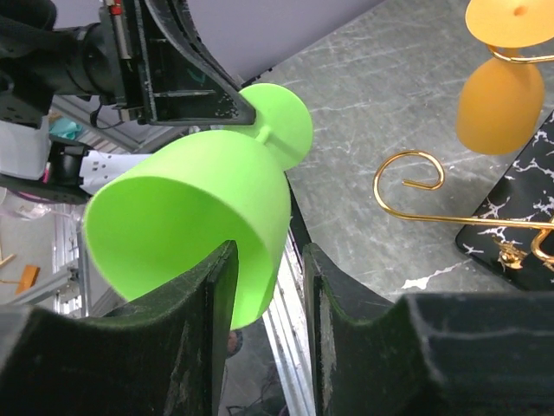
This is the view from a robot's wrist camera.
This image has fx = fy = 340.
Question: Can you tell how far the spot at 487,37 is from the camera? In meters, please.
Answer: Somewhere near 0.265 meters.

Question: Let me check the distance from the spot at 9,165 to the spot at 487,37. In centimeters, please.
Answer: Approximately 55.4 centimeters.

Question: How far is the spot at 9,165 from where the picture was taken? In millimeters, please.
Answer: It's roughly 440 millimeters from the lens.

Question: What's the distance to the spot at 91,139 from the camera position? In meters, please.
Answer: Depth: 0.842 meters.

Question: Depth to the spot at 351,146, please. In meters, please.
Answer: The camera is 0.595 meters from the spot at 351,146.

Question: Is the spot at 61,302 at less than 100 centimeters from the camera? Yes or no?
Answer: Yes.

